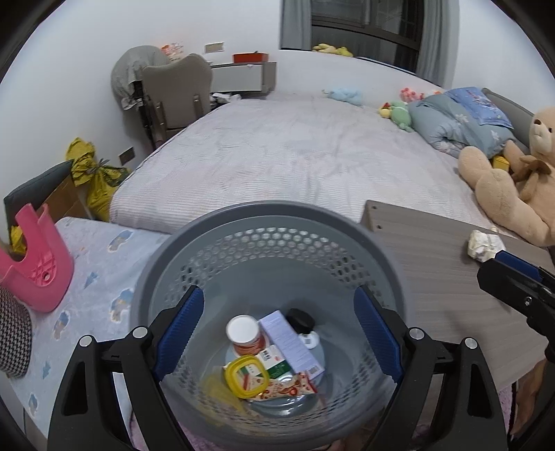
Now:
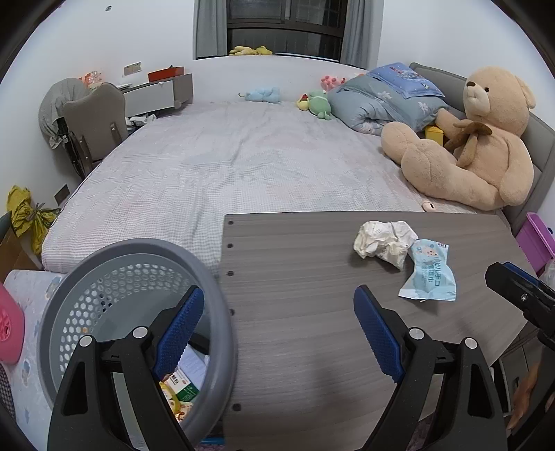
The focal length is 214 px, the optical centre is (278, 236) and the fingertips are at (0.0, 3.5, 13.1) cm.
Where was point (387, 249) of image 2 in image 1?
[486, 254]
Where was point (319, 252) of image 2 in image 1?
[442, 246]
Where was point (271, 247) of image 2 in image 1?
[410, 235]
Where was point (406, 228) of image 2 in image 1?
[498, 240]
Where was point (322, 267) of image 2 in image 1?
[445, 259]
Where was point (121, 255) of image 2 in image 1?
[268, 215]
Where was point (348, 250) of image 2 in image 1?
[459, 250]
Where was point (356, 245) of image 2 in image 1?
[469, 246]
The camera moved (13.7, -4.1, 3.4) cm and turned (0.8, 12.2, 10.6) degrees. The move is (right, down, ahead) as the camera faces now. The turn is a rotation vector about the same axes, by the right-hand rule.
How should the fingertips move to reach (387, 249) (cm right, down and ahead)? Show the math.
In image 1: (486, 254)
Lens distortion: too large to triangulate
Depth ≈ 24.3 cm
Right of the camera ≈ 13.7 cm
Down from the camera ≈ 1.6 cm
Offset = (right, down, depth) − fingertips = (13.7, 1.6, 24.3) − (0.0, 3.5, 13.1) = (13.7, -1.9, 11.2) cm
Between the fingers? no
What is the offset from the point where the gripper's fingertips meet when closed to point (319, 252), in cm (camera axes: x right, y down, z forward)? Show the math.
In image 1: (442, 246)
Lens distortion: too large to triangulate
Depth ≈ 26.8 cm
Right of the camera = (x − centre x) × depth / focal length = (319 − 278) × 26.8 / 214 = 5.1 cm
Down from the camera = (y − centre y) × depth / focal length = (252 − 236) × 26.8 / 214 = 2.0 cm
Offset = (right, down, depth) − fingertips = (5.1, 2.0, 26.8) − (0.0, 3.5, 13.1) = (5.1, -1.5, 13.7) cm
Between the fingers? no
